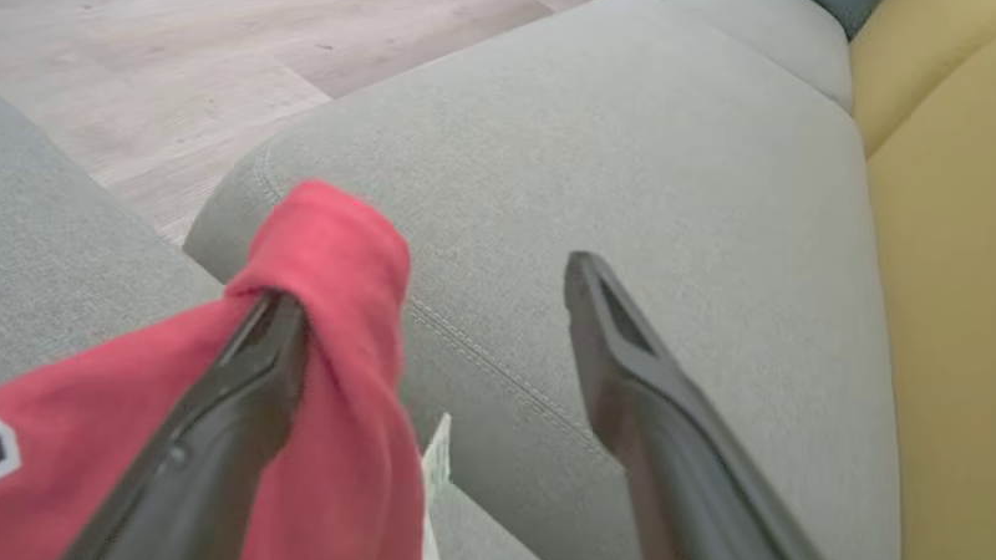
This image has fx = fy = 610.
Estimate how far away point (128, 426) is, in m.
0.105
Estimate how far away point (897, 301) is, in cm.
67.8
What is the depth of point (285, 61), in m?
1.238
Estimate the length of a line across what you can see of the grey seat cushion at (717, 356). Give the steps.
Real span ≈ 53.3 cm
Edges: (397, 78), (898, 513)
Span in the image = √((898 - 397)² + (513 - 78)²) = 663 px
